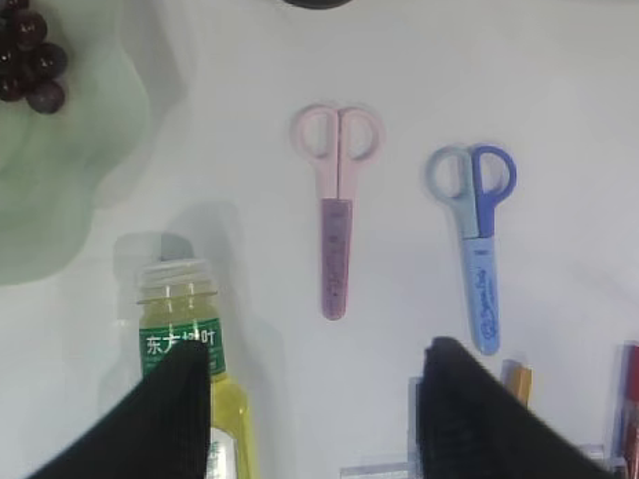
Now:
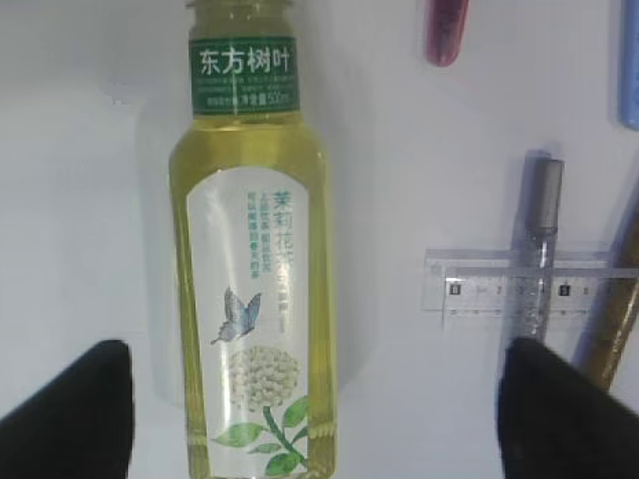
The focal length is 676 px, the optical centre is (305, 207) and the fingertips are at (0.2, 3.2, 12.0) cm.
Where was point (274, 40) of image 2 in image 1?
[203, 323]
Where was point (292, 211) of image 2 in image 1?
[221, 456]
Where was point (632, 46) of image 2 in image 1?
[473, 292]
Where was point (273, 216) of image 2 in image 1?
[206, 462]
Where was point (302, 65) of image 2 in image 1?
[225, 336]
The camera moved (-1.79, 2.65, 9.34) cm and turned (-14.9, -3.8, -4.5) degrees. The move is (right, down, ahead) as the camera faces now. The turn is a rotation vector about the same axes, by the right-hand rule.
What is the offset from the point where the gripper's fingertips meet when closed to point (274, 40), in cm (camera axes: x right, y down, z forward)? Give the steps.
Same point in image 1: (203, 323)
Lens distortion: small
With the camera's turn undone = (203, 323) rotated by (14.9, 3.8, 4.5) degrees = (248, 139)
Disparity in y = 139 - 40 = 99 px
Pixels from centre = 139 - 207 = -68 px
Depth = (focal length × move down - pixels from centre × move ahead) / disparity = (676 × 2.65 - (-68) × 9.34) / 99 = (1791.4 - (-635.12)) / 99 = 2426.52 / 99 = 24.5 cm
Right of the camera = (x - centre x) × depth / focal length = (274 - 305) × 24.5 / 676 = -1.1 cm
Down from the camera = (y - centre y) × depth / focal length = (40 - 207) × 24.5 / 676 = -6.1 cm
From the fingertips = (right, down, depth) - fingertips = (-1.1, -6.1, 24.5) - (0.2, 3.2, 12.0) = (-1.3, -9.3, 12.5) cm
Between the fingers? no
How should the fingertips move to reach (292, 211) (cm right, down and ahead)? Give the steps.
Same point in image 1: (221, 456)
Lens distortion: small
With the camera's turn undone = (221, 456) rotated by (14.9, 3.8, 4.5) degrees = (258, 264)
Disparity in y = 264 - 211 = 53 px
Pixels from centre = 264 - 207 = 57 px
Depth = (focal length × move down - pixels from centre × move ahead) / disparity = (676 × 2.65 - 57 × 9.34) / 53 = (1791.4 - 532.38) / 53 = 1259.02 / 53 = 23.8 cm
Right of the camera = (x - centre x) × depth / focal length = (292 - 305) × 23.8 / 676 = -0.5 cm
Down from the camera = (y - centre y) × depth / focal length = (211 - 207) × 23.8 / 676 = 0.1 cm
From the fingertips = (right, down, depth) - fingertips = (-0.5, 0.1, 23.8) - (0.2, 3.2, 12.0) = (-0.7, -3.1, 11.8) cm
Between the fingers? no
